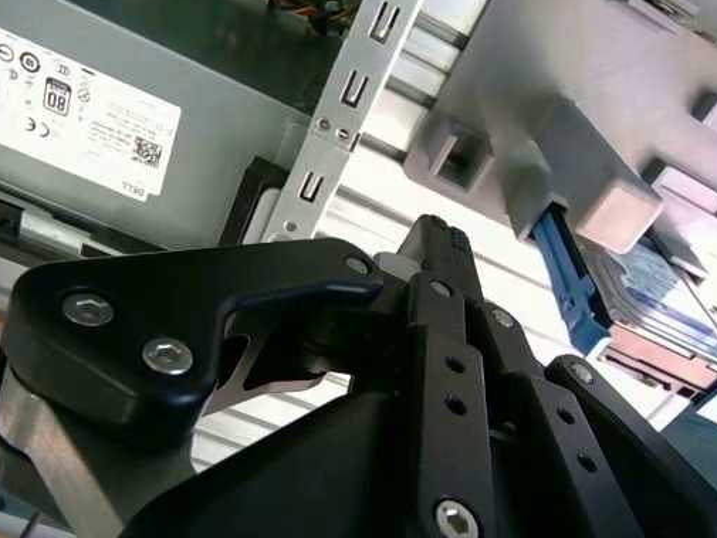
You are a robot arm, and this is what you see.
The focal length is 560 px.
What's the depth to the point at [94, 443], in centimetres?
The point at [94, 443] sits about 7.3 cm away.

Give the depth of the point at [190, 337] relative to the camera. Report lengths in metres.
About 0.081 m.

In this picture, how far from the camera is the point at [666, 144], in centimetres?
About 34.2 cm from the camera.

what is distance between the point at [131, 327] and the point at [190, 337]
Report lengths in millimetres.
Approximately 8 mm.

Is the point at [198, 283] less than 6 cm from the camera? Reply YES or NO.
NO.

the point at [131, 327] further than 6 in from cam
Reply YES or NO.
NO.

